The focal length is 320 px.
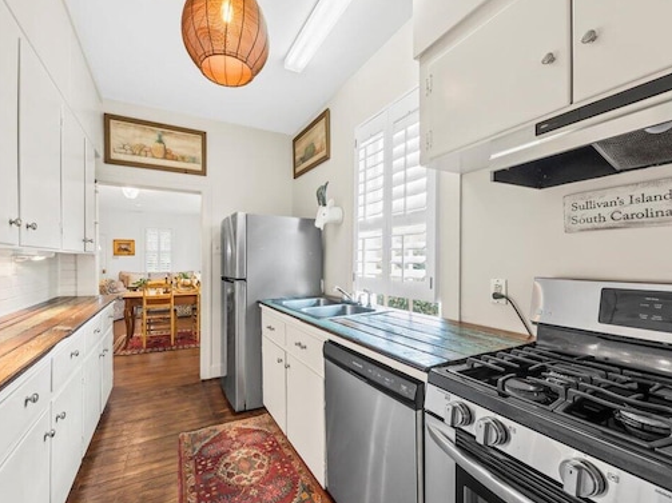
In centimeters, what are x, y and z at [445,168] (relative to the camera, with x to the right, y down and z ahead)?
(51, -40, 156)

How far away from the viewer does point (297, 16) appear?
1907 millimetres

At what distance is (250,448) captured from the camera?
6.72ft

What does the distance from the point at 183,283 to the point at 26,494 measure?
4800mm

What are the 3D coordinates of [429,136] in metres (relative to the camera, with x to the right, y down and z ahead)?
(0.39, -0.50, 1.40)

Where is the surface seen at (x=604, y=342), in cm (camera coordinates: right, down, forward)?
(85, 29, 111)

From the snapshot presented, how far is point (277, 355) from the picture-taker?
222 centimetres

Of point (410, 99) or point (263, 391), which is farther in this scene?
point (263, 391)

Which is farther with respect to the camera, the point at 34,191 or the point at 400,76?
the point at 400,76

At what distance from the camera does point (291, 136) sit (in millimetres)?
3696

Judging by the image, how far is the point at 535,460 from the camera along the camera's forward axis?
0.75 m

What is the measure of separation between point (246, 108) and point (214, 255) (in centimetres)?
152

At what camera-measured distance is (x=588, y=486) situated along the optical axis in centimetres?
66

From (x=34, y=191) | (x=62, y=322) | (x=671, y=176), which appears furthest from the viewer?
(x=62, y=322)

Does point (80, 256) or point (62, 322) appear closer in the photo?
point (62, 322)

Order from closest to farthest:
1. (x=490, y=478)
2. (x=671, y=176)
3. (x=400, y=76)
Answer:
(x=490, y=478) < (x=671, y=176) < (x=400, y=76)

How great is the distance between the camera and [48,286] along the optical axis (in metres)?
2.40

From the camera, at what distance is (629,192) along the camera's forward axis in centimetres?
116

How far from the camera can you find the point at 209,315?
3.19 metres

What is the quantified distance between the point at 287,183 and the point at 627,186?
119 inches

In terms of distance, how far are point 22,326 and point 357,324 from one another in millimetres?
1759

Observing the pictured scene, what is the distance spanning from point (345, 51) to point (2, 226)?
2231mm

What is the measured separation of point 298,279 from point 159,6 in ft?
6.96
